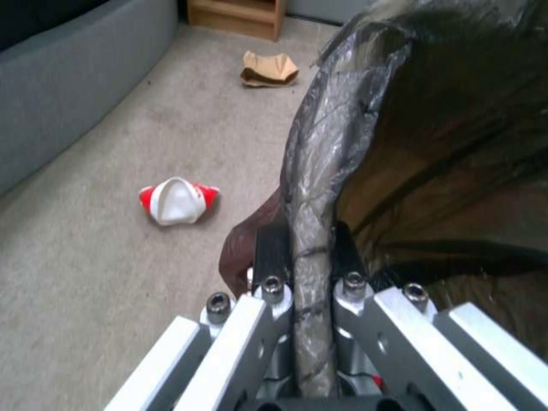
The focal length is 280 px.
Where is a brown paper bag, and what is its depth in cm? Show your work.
Position in the image: (273, 70)
Opposite edges: (243, 68), (297, 72)
Apparent span = sqrt((297 - 243)^2 + (72 - 68)^2) = 54 px
Physical span ≈ 18.9 cm
Distance from the camera = focal length * physical span / apparent span = 280 * 18.9 / 54 = 98.0 cm
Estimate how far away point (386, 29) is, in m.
0.118
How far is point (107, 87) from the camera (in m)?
0.736
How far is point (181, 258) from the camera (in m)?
0.518
